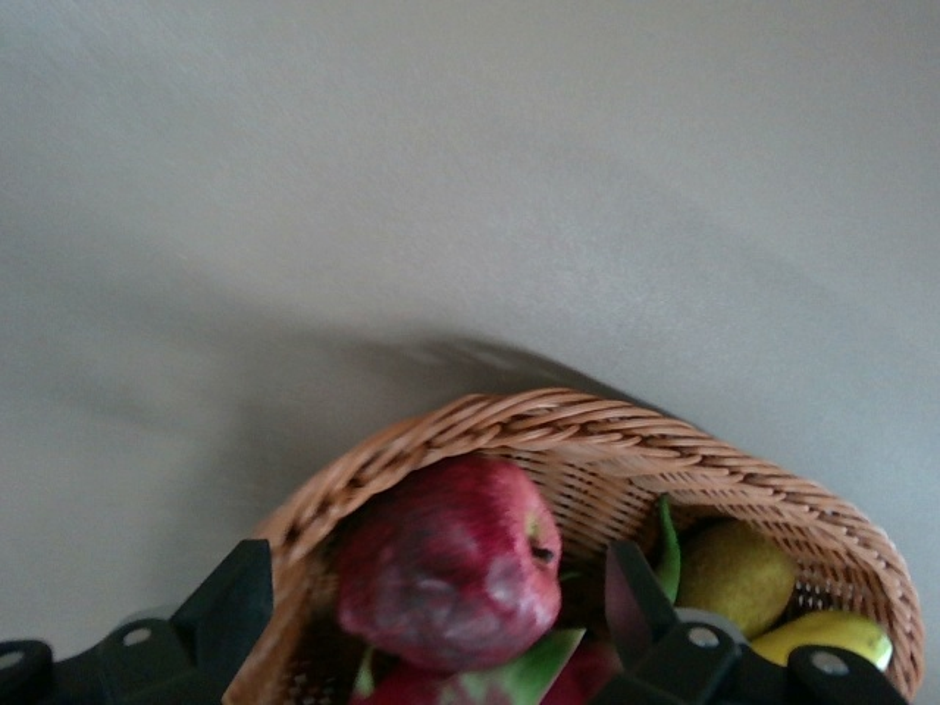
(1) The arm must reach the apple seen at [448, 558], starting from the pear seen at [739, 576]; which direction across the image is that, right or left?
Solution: left
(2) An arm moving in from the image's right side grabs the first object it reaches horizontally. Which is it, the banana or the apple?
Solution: the banana
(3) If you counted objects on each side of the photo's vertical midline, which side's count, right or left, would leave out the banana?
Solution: left
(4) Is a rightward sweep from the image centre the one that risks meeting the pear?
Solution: yes
